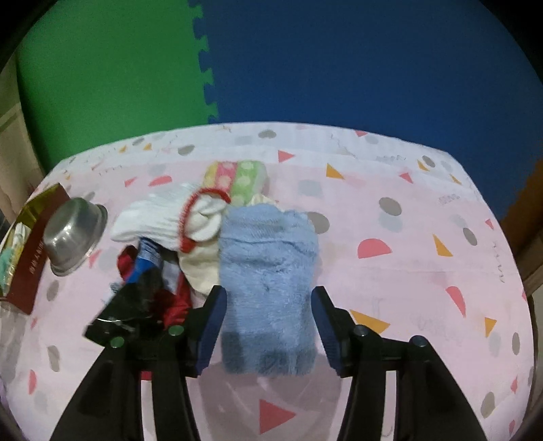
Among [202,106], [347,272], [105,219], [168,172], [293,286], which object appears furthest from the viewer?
[202,106]

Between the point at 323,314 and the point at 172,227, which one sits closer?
the point at 323,314

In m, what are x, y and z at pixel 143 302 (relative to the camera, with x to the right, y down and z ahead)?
(-0.076, 0.042, 0.106)

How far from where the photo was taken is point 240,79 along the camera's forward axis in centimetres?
30.6

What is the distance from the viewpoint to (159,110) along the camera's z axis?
1.150 feet

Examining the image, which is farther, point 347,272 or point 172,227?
point 347,272

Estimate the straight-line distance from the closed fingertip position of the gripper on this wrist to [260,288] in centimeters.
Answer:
0.8

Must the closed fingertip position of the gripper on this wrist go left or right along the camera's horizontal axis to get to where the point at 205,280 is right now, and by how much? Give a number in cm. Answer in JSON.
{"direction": "left", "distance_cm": 4.7}

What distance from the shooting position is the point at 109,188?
10.52 inches

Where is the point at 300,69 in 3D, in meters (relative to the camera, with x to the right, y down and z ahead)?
(0.057, -0.288, 0.278)

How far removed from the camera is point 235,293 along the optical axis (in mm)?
124

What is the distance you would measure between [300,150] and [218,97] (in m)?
0.210

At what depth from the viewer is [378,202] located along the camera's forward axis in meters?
0.223

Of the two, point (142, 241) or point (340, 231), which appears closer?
point (142, 241)

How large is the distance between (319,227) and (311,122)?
261 millimetres

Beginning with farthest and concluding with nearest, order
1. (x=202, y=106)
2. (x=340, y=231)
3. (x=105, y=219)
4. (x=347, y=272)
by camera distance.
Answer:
1. (x=202, y=106)
2. (x=105, y=219)
3. (x=340, y=231)
4. (x=347, y=272)

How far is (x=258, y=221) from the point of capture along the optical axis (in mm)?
132

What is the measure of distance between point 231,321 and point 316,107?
0.375 meters

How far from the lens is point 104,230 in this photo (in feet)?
0.685

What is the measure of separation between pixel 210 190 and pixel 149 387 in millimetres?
165

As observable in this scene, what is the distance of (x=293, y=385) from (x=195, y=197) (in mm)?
150

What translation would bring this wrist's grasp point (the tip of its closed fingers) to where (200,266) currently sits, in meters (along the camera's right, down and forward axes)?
(-0.050, -0.012, 0.016)

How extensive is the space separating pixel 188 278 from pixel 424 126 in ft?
1.596

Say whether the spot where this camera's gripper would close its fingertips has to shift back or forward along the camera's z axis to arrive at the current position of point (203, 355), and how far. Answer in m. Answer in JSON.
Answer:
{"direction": "back", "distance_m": 0.060}

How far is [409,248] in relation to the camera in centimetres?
18.0

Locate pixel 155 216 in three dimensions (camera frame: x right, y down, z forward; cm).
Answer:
(-8.2, -1.2, 13.6)

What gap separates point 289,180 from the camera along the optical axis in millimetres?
248
